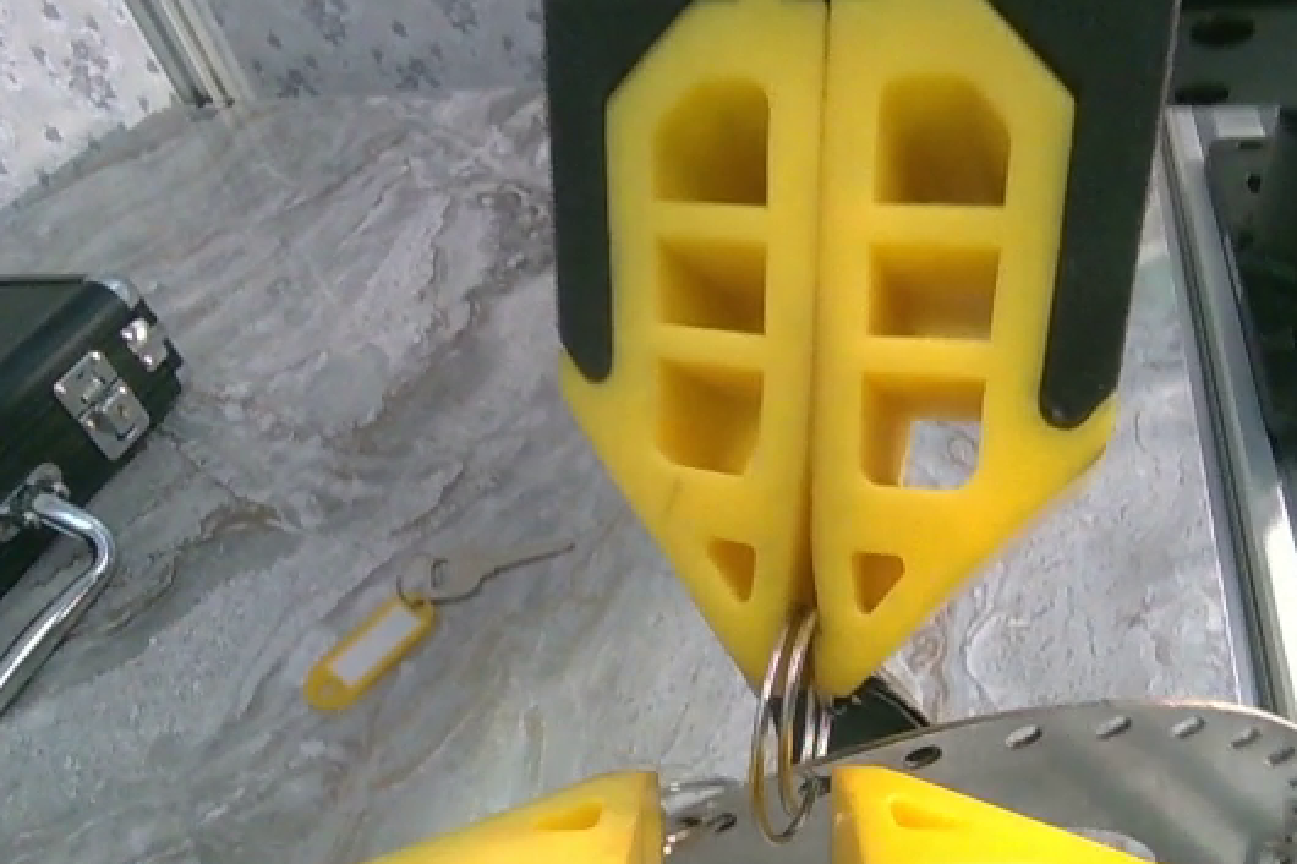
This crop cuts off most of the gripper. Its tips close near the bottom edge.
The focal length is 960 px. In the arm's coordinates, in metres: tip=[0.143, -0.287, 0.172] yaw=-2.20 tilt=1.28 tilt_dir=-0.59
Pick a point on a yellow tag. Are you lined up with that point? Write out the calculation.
Yellow tag: pixel (373, 649)
Where the gripper would land if lowered straight down: below the picture
Gap right in the picture ≈ -0.147 m
Gap up in the picture ≈ 0.148 m
Picture right, in the arm's axes = (cos(yaw), sin(yaw)) = (cos(-2.20), sin(-2.20)) = (-0.589, -0.808)
Picture up, in the arm's axes = (-sin(yaw), cos(yaw)) = (0.808, -0.589)
Move = gap right · picture right + gap up · picture up = -0.147 · (-0.589, -0.808) + 0.148 · (0.808, -0.589) = (0.206, 0.032) m
Target = tip + move = (0.143, -0.287) + (0.206, 0.032) = (0.349, -0.255) m
Distance to move = √(0.206² + 0.032²) = 0.208 m
Lined up (within 0.02 m)? 0.208 ≥ 0.02, so no
